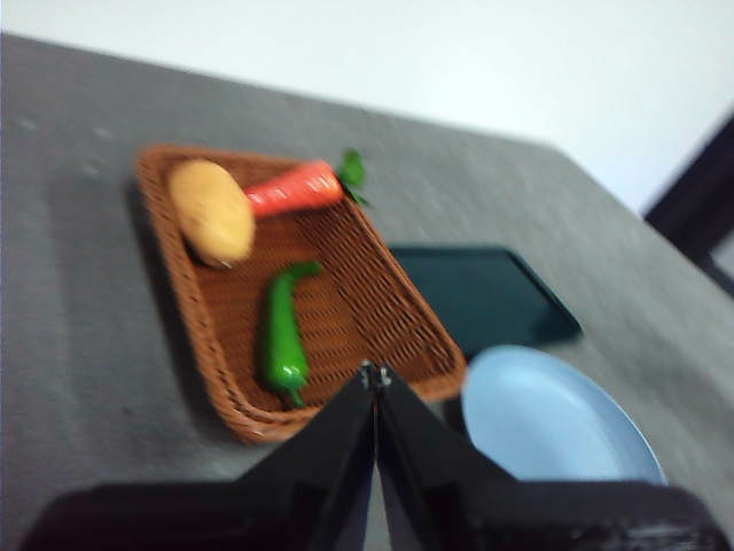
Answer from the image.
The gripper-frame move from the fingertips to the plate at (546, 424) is 6 inches right, 9 inches down and 11 inches forward.
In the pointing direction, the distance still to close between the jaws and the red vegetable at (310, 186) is 15 inches.
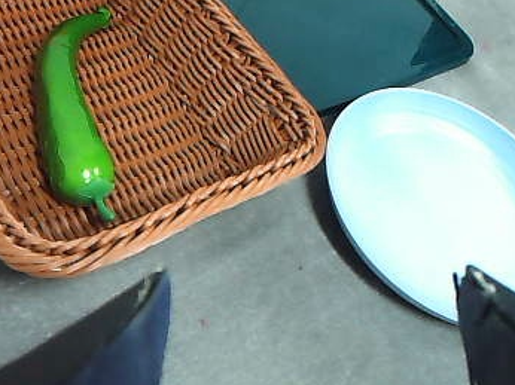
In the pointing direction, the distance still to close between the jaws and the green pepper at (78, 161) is 8 inches.
